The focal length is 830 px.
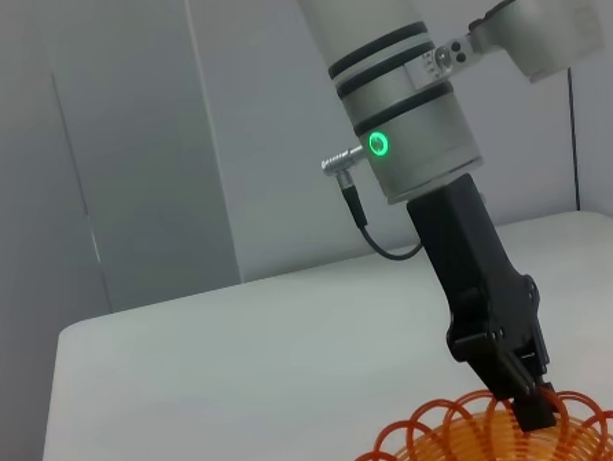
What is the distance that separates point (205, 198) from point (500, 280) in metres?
0.89

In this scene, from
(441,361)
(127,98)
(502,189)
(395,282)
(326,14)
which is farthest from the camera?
(127,98)

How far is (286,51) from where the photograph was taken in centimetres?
86.2

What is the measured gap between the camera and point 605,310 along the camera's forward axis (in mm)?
687

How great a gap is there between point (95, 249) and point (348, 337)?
0.68 metres

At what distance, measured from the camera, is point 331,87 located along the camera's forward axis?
0.88 metres

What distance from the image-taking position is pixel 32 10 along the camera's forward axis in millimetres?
1177

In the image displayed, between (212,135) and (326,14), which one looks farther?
(212,135)

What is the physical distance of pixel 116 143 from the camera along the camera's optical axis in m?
1.25

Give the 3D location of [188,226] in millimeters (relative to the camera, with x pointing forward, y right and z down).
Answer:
(1304, -185, -7)

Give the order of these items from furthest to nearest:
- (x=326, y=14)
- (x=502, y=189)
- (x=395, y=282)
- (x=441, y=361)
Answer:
(x=502, y=189) > (x=395, y=282) > (x=441, y=361) > (x=326, y=14)

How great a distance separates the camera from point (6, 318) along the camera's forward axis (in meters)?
1.29

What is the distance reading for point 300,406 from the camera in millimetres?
607

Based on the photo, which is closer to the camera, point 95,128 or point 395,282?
point 395,282

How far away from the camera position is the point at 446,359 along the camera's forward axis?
64.5cm

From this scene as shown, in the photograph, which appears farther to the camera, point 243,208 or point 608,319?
point 243,208

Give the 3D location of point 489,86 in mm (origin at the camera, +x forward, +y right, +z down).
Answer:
(911, 197, -155)

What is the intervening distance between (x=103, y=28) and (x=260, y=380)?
2.381 feet

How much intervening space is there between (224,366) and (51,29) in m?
0.70

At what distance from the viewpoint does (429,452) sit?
1.604 feet

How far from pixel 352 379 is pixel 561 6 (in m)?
0.33

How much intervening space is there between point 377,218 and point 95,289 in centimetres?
56.7

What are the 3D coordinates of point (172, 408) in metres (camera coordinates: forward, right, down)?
(0.639, -0.104, 0.137)
